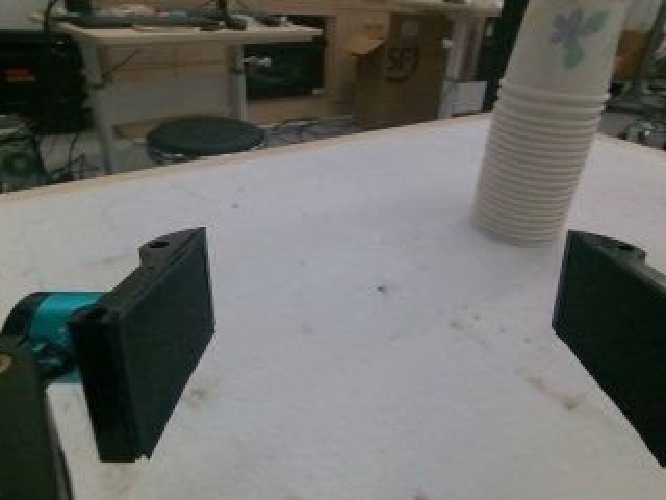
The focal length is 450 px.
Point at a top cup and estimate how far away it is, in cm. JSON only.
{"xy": [565, 46], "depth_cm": 27.9}
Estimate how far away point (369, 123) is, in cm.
273.0
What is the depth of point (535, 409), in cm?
21.1
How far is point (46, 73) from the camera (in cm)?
208.4
